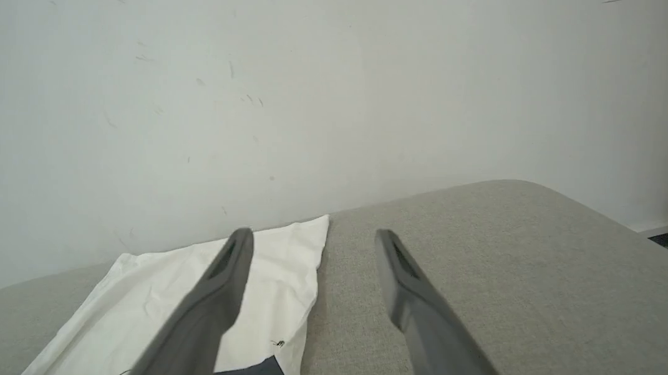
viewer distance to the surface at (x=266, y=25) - 54.7 centimetres
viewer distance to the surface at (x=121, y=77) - 56.1 centimetres
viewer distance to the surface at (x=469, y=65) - 58.8 centimetres
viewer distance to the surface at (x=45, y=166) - 61.1 centimetres
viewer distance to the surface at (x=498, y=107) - 61.9 centimetres
